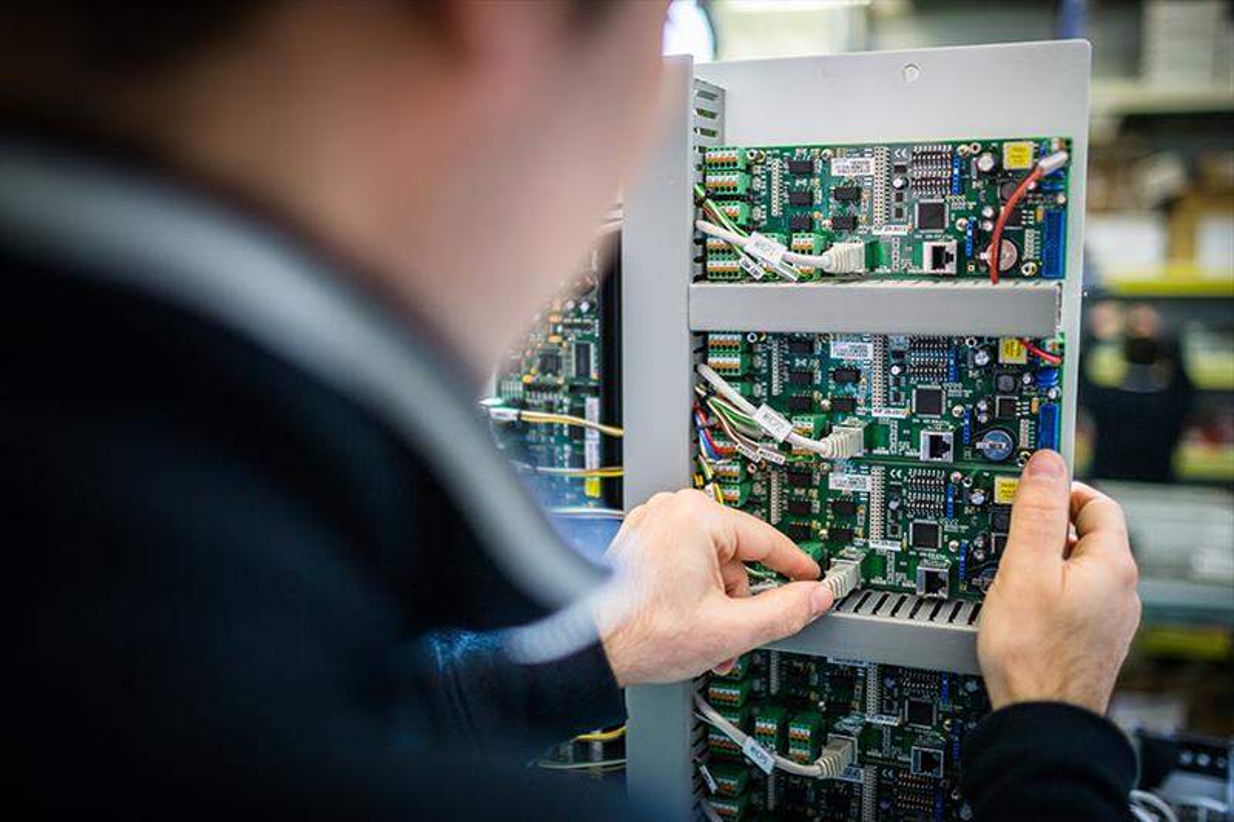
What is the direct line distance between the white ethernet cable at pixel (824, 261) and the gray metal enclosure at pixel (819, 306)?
3.1 cm
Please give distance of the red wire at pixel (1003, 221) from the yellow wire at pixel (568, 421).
23.9 cm
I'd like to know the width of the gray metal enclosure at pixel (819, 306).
21.5 cm
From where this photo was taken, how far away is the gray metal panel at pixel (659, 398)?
82.5 cm
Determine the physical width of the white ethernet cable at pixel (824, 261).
0.6 cm
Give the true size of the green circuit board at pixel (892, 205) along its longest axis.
16.3 cm
